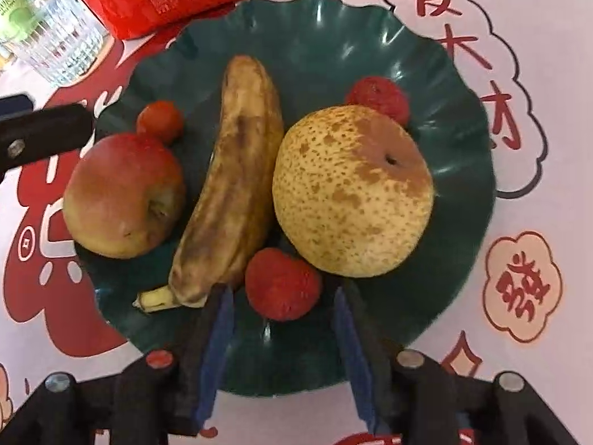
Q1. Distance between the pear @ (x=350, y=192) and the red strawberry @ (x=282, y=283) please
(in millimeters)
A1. 49 mm

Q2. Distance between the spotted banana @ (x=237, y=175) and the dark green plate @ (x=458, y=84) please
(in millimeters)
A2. 126 mm

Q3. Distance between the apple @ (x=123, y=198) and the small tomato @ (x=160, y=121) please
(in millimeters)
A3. 71 mm

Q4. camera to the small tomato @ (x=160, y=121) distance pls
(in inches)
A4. 7.8 in

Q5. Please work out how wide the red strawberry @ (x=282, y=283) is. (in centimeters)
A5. 3.3 cm

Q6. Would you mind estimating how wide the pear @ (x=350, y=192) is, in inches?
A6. 2.5 in

